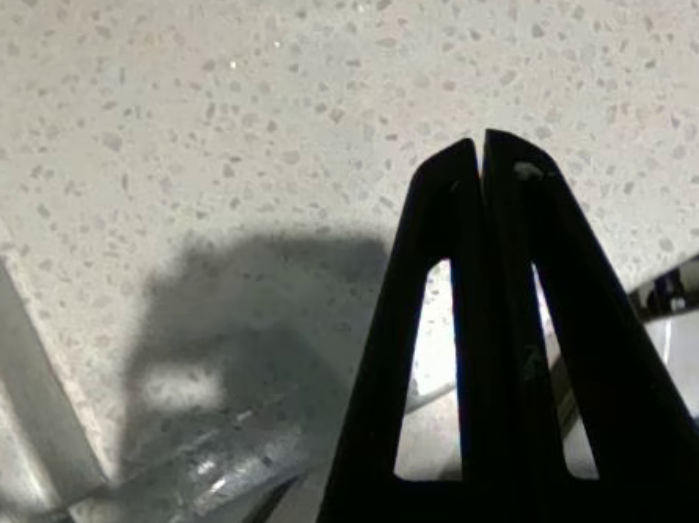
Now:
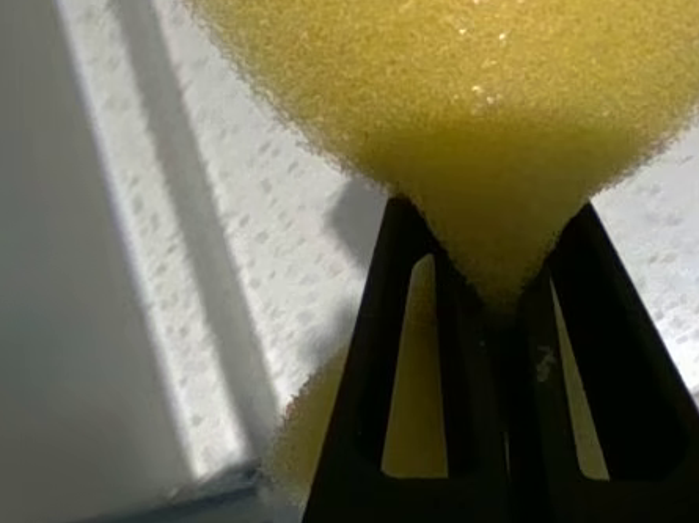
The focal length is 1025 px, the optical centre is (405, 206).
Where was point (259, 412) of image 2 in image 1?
[67, 447]
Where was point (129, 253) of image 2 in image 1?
out of view
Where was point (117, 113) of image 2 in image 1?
out of view
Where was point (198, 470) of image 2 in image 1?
out of view
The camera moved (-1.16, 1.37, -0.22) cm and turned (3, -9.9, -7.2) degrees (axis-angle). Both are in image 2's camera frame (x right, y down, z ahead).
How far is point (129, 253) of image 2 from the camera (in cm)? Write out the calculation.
Match in image 1: out of view, so can't triangulate
Depth by eye ≈ 27.6 cm
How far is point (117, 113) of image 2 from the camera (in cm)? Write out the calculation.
Match in image 1: out of view, so can't triangulate
Depth by eye ≈ 28.7 cm
